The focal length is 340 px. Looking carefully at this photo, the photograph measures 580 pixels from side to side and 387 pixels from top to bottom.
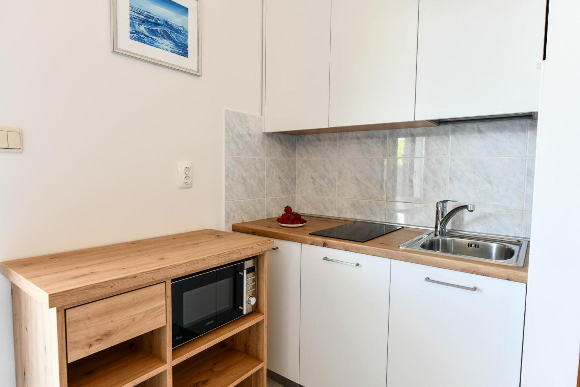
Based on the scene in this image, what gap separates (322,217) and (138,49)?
152 cm

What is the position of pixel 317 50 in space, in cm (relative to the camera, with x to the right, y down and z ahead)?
(16, -83, 198)

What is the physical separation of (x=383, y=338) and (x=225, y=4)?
197 centimetres

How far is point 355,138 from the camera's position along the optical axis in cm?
225

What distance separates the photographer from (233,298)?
1.51m

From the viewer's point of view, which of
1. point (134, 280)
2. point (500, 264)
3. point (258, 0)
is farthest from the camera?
point (258, 0)

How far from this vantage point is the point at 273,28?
7.14 ft

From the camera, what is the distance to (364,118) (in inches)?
72.1

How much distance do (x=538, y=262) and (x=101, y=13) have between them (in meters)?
1.88

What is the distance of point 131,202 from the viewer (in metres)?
1.59

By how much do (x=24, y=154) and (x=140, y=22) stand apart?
29.9 inches

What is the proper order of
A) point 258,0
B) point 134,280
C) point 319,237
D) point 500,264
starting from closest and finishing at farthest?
point 134,280 < point 500,264 < point 319,237 < point 258,0

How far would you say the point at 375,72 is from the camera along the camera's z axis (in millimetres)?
1774

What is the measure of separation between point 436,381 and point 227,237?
1108 mm

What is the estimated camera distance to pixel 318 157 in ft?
8.01

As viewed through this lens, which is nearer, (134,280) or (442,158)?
(134,280)

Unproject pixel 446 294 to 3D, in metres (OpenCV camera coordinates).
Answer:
(0.63, 0.41, 1.39)

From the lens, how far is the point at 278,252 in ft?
6.31

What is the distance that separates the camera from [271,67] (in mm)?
2197

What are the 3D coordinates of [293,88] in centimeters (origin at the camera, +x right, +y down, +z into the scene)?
(2, -65, 211)

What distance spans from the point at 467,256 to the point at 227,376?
1138mm

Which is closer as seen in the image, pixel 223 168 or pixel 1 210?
pixel 1 210
